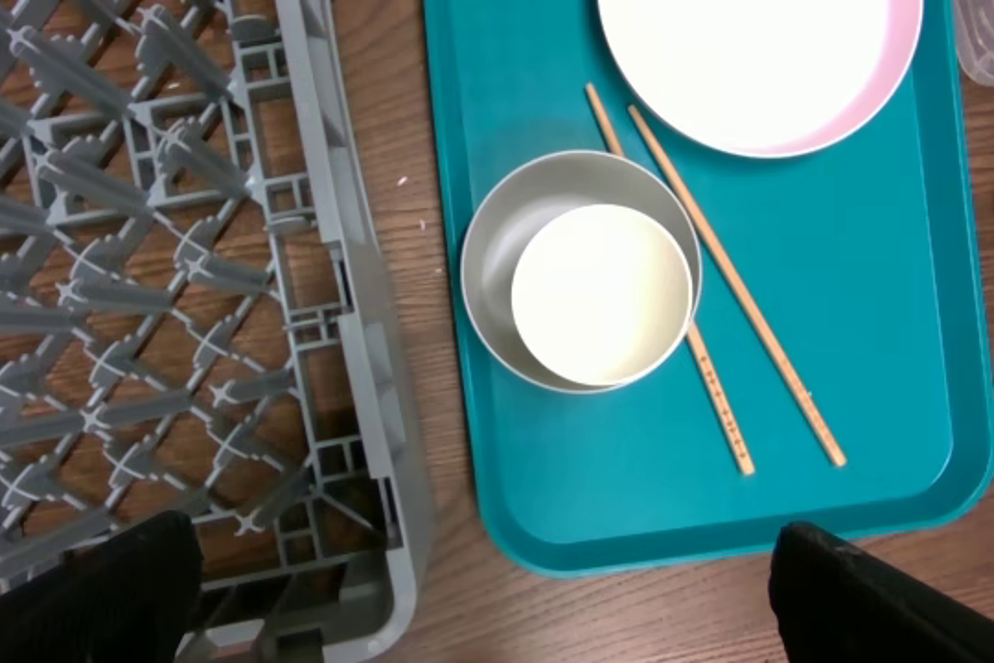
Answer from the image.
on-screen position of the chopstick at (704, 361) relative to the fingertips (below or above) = above
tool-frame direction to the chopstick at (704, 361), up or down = down
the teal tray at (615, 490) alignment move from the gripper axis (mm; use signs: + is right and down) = 74, 159
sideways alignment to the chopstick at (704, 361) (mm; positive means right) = 124
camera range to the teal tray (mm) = 342
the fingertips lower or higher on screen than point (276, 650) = higher
